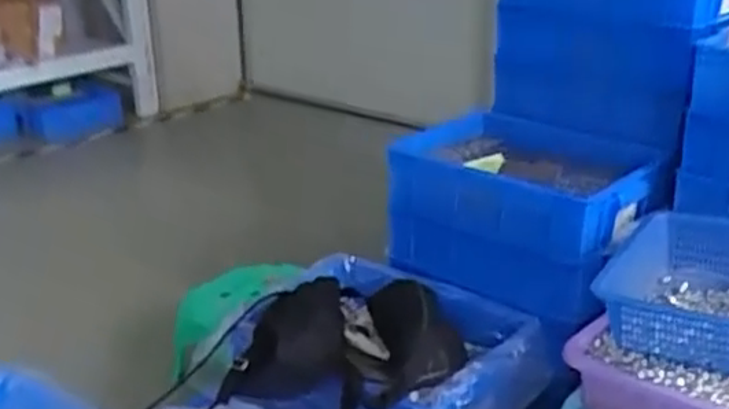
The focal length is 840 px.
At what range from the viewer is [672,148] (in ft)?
4.316

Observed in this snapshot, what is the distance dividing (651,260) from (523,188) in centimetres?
22.9

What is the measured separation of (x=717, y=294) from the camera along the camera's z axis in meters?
1.169

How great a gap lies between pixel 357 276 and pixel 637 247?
0.513 meters

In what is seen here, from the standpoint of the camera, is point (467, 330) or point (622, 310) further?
point (467, 330)

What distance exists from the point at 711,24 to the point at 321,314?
2.496 feet

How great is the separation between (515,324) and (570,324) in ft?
0.321

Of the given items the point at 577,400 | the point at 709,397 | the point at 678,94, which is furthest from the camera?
the point at 678,94

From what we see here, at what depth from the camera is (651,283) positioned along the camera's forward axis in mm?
1230

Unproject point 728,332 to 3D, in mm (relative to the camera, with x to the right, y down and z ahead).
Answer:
(449, 158, 1020)

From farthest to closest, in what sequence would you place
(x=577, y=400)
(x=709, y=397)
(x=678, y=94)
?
(x=678, y=94) → (x=577, y=400) → (x=709, y=397)

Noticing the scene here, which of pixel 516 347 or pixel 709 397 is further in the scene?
pixel 516 347

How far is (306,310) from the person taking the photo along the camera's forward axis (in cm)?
126.9

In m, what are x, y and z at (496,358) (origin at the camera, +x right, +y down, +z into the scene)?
(0.197, 0.231, 1.247)

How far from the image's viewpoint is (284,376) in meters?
1.246

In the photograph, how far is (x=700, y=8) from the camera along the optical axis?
1279 mm

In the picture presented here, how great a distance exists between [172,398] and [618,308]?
0.709m

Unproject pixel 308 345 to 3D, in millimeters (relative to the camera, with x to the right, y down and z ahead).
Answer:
(-84, 211, 1255)

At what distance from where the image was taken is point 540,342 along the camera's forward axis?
50.33 inches

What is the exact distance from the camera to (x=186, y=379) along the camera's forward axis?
1.332m

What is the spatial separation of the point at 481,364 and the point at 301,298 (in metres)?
0.291

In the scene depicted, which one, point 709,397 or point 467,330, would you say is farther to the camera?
point 467,330

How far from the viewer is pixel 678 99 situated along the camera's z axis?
1293 millimetres
